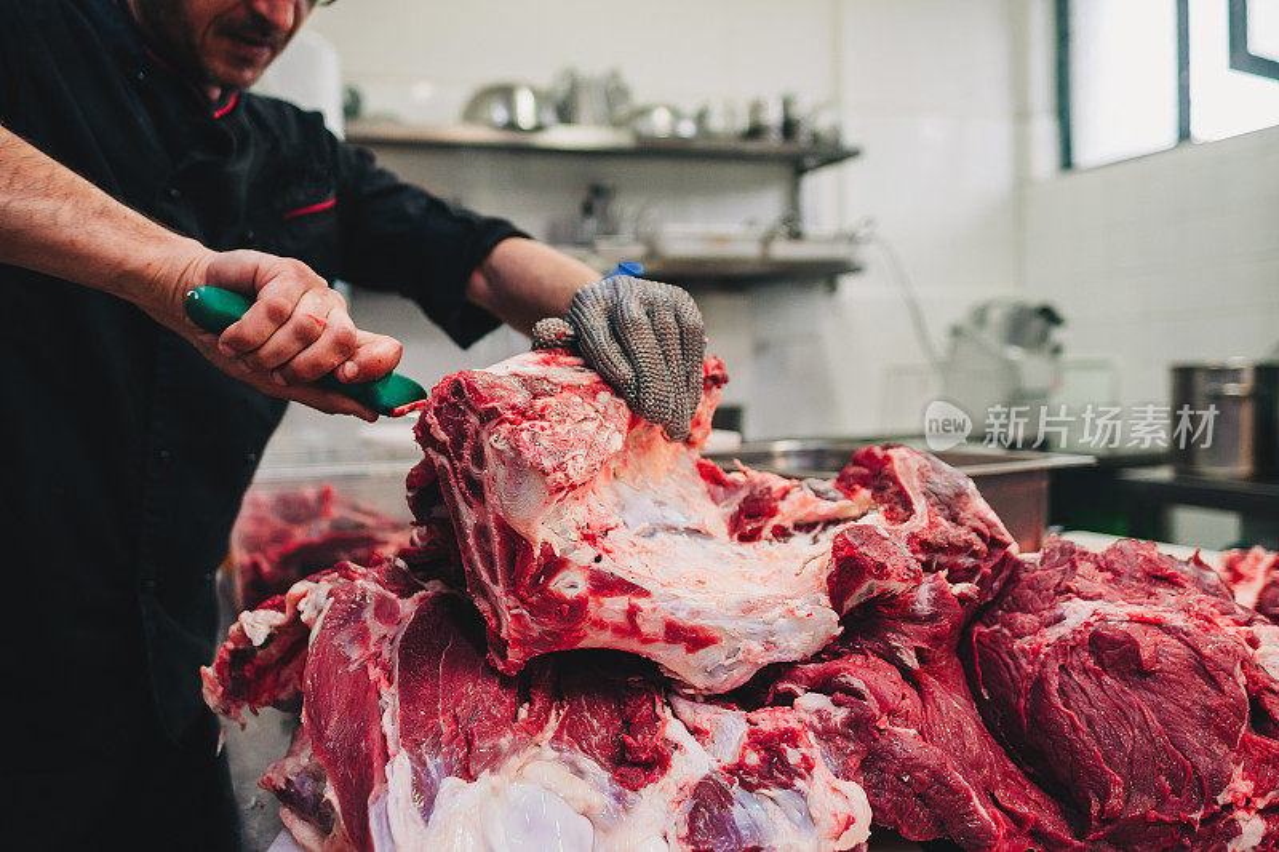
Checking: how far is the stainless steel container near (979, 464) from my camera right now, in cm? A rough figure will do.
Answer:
Estimated at 116 centimetres.
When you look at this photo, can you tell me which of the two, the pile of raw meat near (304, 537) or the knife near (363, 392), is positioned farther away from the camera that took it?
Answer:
Farther: the pile of raw meat
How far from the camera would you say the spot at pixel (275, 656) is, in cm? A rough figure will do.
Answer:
Close to 77 centimetres.
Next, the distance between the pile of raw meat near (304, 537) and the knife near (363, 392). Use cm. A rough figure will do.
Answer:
I'd say 50 centimetres.
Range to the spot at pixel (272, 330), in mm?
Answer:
Looks like 714 millimetres.
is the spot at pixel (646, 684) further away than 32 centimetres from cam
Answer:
Yes.
